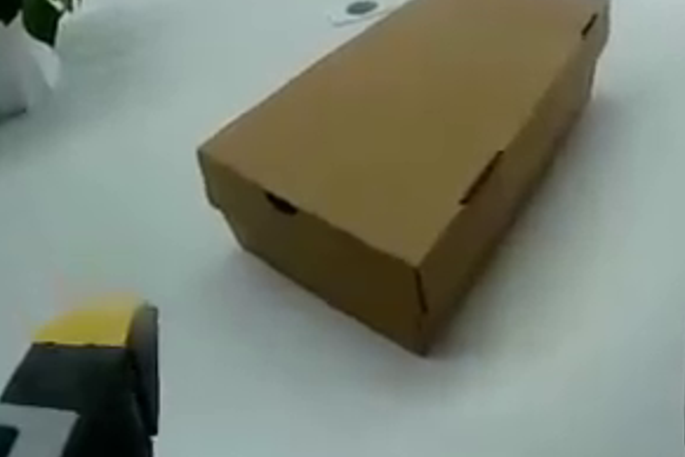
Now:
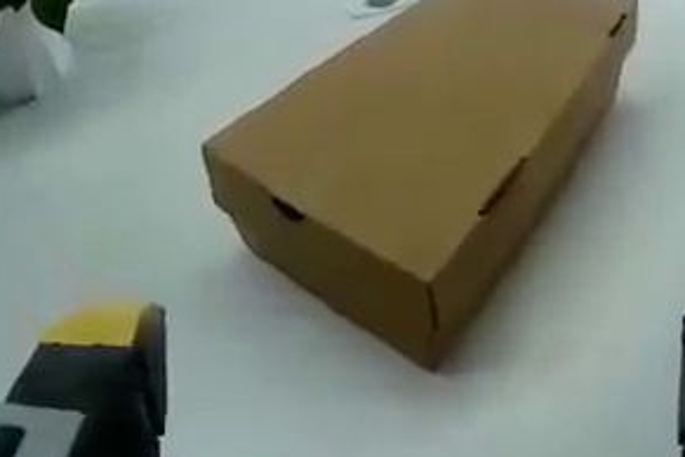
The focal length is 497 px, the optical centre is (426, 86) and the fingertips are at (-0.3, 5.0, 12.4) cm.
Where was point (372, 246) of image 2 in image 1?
[362, 234]
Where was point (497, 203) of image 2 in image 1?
[478, 192]
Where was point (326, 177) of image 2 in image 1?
[316, 176]
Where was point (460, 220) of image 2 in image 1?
[443, 208]
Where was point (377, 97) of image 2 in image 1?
[361, 99]
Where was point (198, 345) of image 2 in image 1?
[191, 344]
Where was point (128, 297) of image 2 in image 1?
[121, 297]
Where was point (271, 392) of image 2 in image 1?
[267, 383]
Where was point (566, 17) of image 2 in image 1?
[539, 19]
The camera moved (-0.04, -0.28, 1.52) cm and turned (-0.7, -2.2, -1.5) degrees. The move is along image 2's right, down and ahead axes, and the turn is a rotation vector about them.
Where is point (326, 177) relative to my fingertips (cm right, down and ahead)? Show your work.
Same point in image 1: (316, 176)
Lens distortion: small
Corrected for the turn = (316, 176) rotated by (0.7, 2.2, 1.5) degrees = (334, 166)
Disparity in y = 166 - 177 = -11 px
Pixels from centre = 166 - 86 = 80 px
Depth = (focal length · move down - pixels from centre · move ahead) / disparity = (497 · (-0.28) - 80 · 1.52) / (-11) = (-139.16 - 121.6) / (-11) = -260.76 / (-11) = 23.7 cm
Right of the camera ≈ -4.9 cm
Down from the camera ≈ 4.5 cm
From the fingertips = (right, down, depth) - fingertips = (-4.9, 4.5, 23.7) - (-0.3, 5.0, 12.4) = (-4.6, -0.5, 11.3) cm
Between the fingers? no
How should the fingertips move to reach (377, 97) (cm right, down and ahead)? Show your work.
Same point in image 1: (361, 99)
Lens distortion: small
Corrected for the turn = (361, 99) rotated by (0.7, 2.2, 1.5) degrees = (380, 91)
Disparity in y = 91 - 97 = -6 px, too small to triangulate
Depth ≈ 28.1 cm
Right of the camera = (x - centre x) · depth / focal length = (377 - 426) · 28.1 / 497 = -2.8 cm
Down from the camera = (y - centre y) · depth / focal length = (97 - 86) · 28.1 / 497 = 0.6 cm
From the fingertips = (right, down, depth) - fingertips = (-2.8, 0.6, 28.1) - (-0.3, 5.0, 12.4) = (-2.5, -4.4, 15.7) cm
Between the fingers? no
